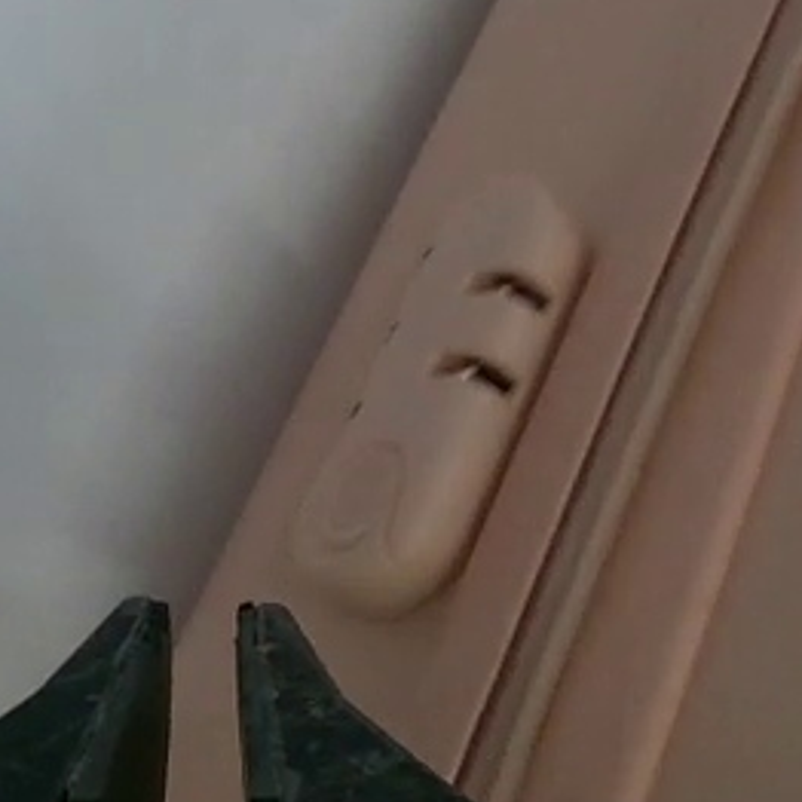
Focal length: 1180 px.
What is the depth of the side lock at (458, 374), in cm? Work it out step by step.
Real span ≈ 7.2 cm
Endpoints: (348, 603), (547, 193)
Span in pixels = √((547 - 348)² + (603 - 193)²) = 456 px
Distance from the camera = focal length · real span / span in pixels = 1180 · 7.2 / 456 = 18.6 cm
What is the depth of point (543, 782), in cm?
15.3
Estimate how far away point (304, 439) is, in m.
0.232
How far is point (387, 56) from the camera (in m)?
0.277
